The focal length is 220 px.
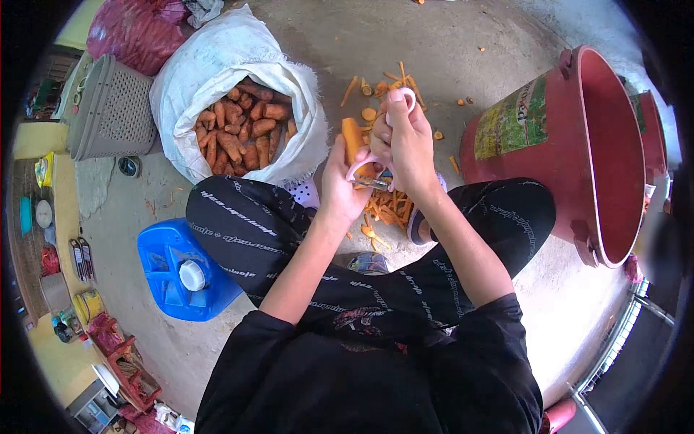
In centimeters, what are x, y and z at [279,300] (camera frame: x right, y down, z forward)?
(-10.2, 12.2, 30.2)

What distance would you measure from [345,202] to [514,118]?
39.6cm

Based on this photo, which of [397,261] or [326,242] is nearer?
[326,242]

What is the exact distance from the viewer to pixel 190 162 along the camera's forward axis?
0.529 m

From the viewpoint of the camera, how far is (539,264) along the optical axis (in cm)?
70.7

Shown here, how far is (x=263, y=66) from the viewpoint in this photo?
460mm

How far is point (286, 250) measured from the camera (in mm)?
352

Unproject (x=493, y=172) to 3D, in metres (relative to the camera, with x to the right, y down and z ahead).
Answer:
(0.358, -0.111, 0.456)

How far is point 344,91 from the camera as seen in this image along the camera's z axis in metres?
0.654

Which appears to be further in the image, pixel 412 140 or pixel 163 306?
pixel 163 306

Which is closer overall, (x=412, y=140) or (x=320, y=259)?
(x=412, y=140)

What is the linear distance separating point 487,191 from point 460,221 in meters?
0.165

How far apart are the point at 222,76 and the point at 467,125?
0.761 metres

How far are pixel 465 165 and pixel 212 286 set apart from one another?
794 mm

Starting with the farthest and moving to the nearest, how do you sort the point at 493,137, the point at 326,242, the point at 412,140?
the point at 493,137 > the point at 326,242 > the point at 412,140

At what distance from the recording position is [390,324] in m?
0.332

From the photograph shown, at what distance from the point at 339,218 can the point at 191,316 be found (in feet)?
1.585

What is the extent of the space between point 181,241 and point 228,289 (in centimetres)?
17.6

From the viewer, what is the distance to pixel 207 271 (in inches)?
17.24

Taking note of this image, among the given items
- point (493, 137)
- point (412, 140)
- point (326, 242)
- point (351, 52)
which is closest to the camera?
point (412, 140)

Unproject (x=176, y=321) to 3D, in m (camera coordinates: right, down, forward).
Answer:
(-0.915, 0.548, 0.818)

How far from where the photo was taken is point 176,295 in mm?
421

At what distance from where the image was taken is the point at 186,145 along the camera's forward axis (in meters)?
0.515
